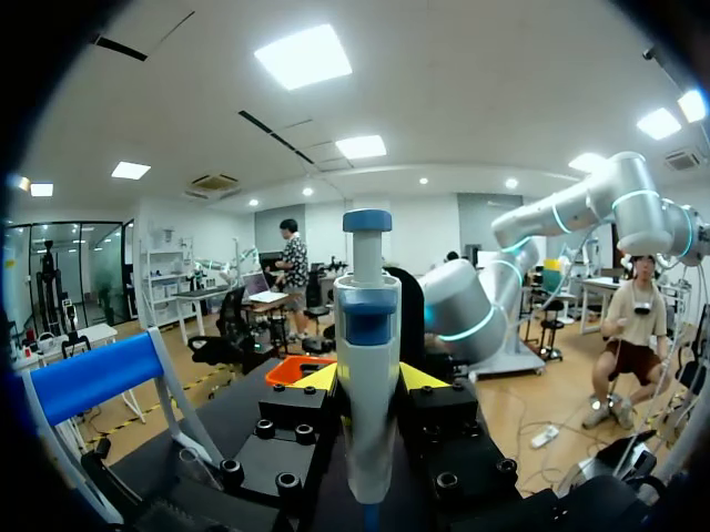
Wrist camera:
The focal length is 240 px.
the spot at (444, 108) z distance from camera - 1.88 metres.
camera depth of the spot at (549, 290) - 1.97 metres.
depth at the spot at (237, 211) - 5.42 metres.
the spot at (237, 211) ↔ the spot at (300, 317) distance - 4.22 metres.
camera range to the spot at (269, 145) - 2.52 metres.
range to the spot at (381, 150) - 2.95 metres.
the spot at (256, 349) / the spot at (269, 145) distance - 2.54 metres.
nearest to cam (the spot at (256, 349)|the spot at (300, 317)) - The spot at (256, 349).
